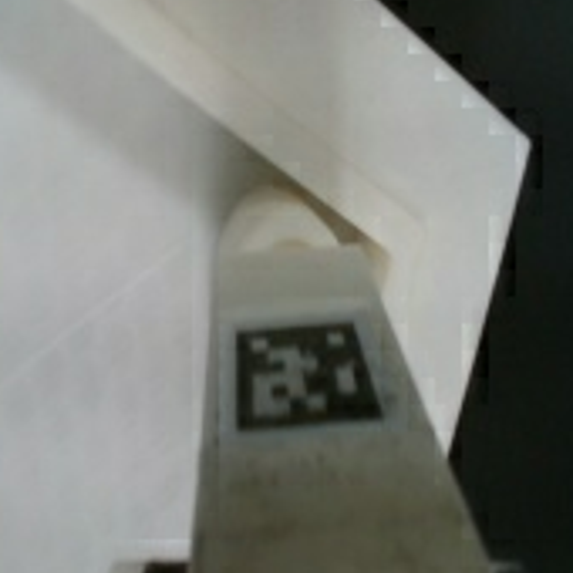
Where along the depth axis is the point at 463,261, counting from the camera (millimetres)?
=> 128 millimetres
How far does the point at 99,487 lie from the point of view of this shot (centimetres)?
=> 14.5 centimetres
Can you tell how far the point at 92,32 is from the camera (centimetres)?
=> 13.0 centimetres
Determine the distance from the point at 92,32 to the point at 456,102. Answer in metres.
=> 0.086 metres
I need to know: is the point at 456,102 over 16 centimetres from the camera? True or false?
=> false
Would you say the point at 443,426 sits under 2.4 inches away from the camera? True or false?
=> false
